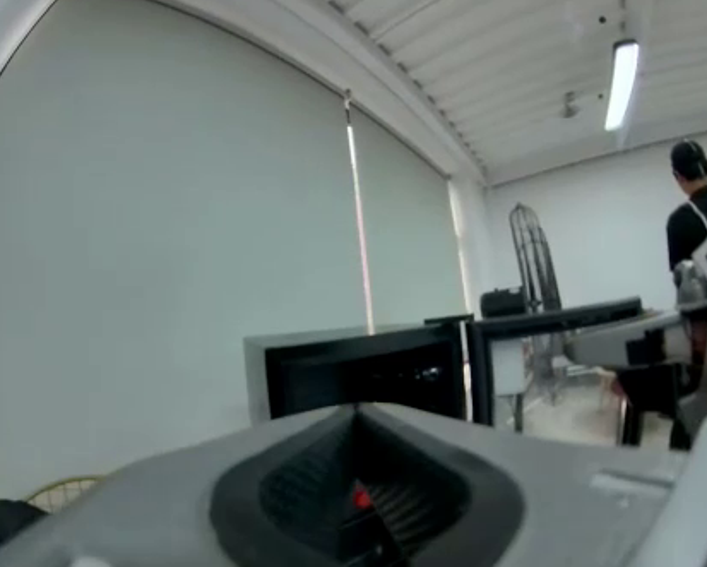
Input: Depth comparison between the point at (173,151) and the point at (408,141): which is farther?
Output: point at (408,141)
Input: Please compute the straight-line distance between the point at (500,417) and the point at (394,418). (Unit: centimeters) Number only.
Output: 50.7
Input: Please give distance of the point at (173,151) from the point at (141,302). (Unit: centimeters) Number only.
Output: 57.1
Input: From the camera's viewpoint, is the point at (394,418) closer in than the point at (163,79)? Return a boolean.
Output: True
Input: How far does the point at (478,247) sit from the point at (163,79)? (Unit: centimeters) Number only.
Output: 306.4
